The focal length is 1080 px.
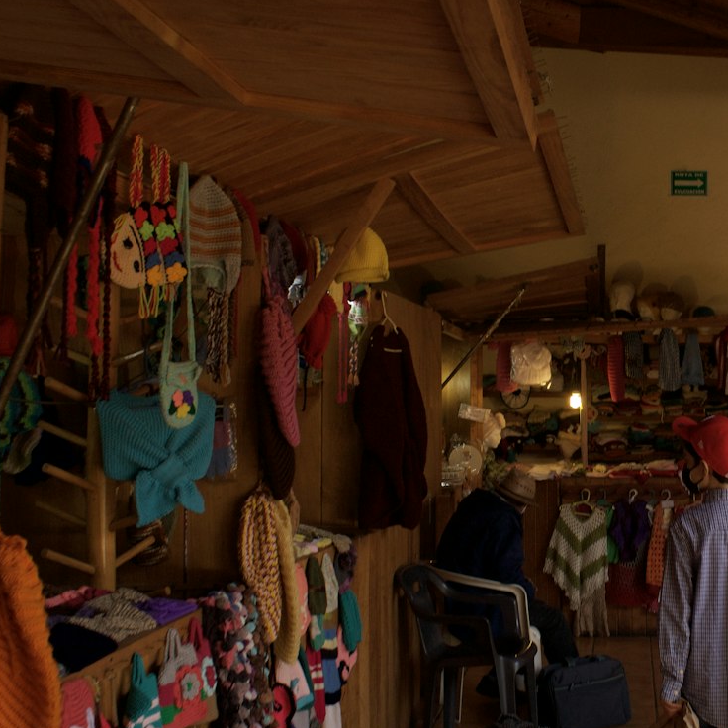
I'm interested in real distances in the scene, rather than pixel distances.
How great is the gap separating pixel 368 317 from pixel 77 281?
82.0 inches

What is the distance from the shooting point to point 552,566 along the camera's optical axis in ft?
24.2

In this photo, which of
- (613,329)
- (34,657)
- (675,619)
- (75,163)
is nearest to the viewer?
(34,657)

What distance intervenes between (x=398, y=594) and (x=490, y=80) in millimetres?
3332

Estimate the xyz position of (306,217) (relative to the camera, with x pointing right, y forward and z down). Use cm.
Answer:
(-21, 403, -54)

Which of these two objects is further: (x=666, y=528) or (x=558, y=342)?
(x=558, y=342)

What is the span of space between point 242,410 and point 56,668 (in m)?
1.52

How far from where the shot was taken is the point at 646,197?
9.29 m

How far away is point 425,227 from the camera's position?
15.3 ft

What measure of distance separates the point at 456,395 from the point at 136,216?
654 cm

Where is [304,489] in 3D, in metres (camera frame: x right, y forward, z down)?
(-0.26, 4.70, 0.55)

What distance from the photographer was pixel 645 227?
30.5ft

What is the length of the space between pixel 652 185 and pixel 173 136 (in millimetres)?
7092

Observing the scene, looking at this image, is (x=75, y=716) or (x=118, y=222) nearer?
(x=75, y=716)

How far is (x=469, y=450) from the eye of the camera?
751cm

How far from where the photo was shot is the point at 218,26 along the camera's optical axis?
83.2 inches

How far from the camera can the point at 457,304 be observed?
7832 millimetres

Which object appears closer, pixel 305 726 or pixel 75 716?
pixel 75 716

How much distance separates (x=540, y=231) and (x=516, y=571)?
62.7 inches

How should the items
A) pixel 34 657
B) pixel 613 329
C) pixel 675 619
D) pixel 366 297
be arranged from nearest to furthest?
pixel 34 657, pixel 675 619, pixel 366 297, pixel 613 329

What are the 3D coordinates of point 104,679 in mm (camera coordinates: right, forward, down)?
(-588, 2429, 714)

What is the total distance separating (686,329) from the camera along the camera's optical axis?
27.5 feet

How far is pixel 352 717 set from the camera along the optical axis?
4307mm
